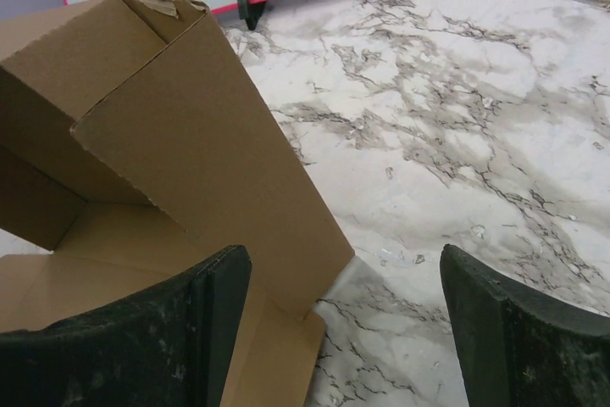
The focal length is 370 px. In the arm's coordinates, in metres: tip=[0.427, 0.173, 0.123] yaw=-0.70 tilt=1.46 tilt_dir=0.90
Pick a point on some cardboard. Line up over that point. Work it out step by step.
Cardboard: pixel (151, 174)
Where the gripper would land: (390, 325)
Offset right in the picture ≈ -0.058 m
Offset up in the picture ≈ 0.014 m
Picture right, in the arm's axes = (cos(yaw), sin(yaw)) = (cos(-0.70), sin(-0.70)) = (0.765, -0.644)
Picture up, in the arm's axes = (-sin(yaw), cos(yaw)) = (0.644, 0.765)
Move = offset right × picture right + offset up × picture up = -0.058 × (0.765, -0.644) + 0.014 × (0.644, 0.765) = (-0.035, 0.048) m
Target = tip + move = (0.427, 0.173) + (-0.035, 0.048) = (0.392, 0.221) m
Length of the move = √((-0.035)² + 0.048²) = 0.059 m
Lined up before moving (within 0.02 m)? 0.059 ≥ 0.02, so no
